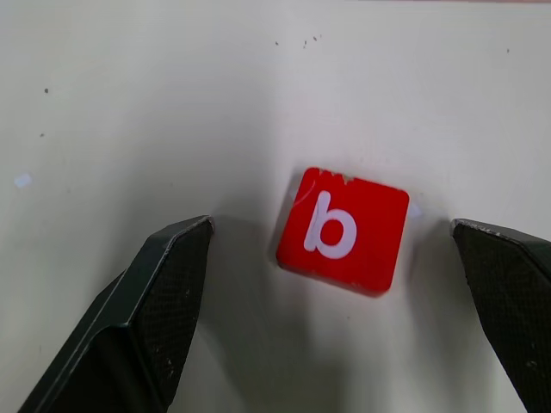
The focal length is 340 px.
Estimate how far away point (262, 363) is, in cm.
9.2
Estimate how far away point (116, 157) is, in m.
0.117
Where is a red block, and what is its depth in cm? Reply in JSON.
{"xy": [341, 237], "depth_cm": 9.7}
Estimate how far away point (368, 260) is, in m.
0.095
